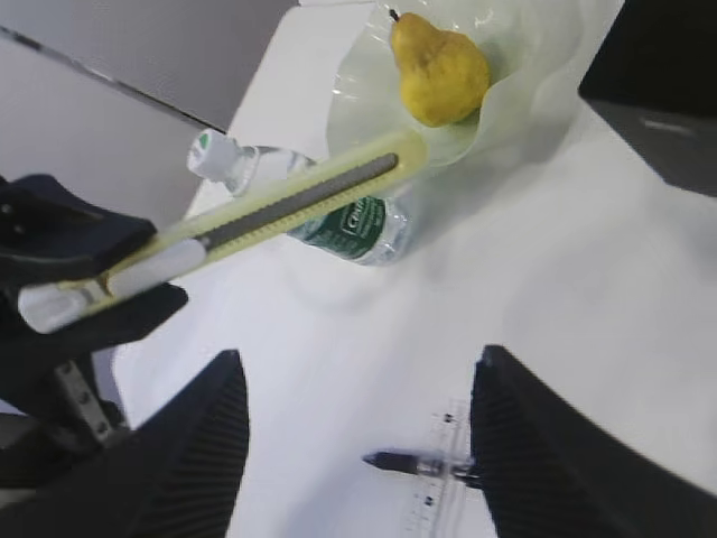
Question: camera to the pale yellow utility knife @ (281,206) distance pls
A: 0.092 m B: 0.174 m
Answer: B

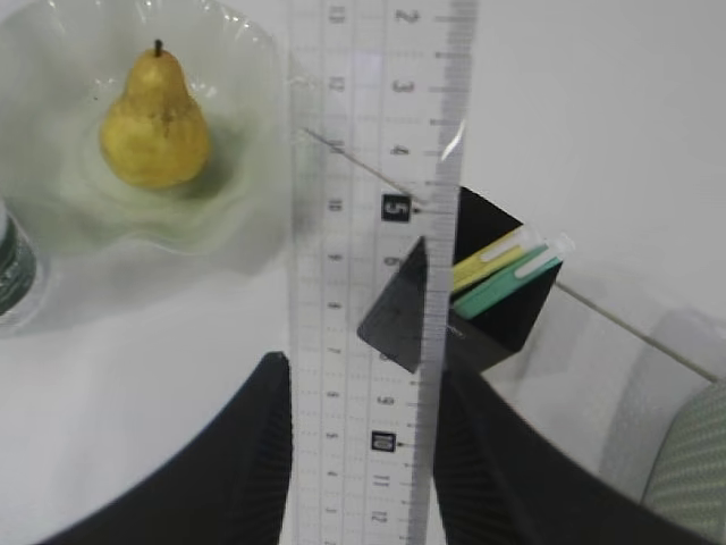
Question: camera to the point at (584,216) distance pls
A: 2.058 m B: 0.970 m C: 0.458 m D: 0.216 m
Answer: C

